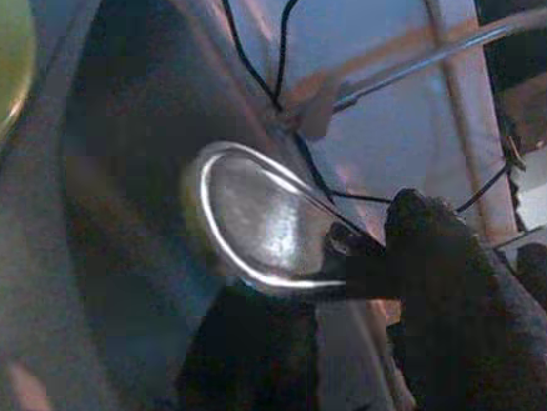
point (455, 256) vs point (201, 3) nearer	point (455, 256)
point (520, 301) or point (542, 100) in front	point (520, 301)
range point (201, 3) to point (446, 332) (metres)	0.388
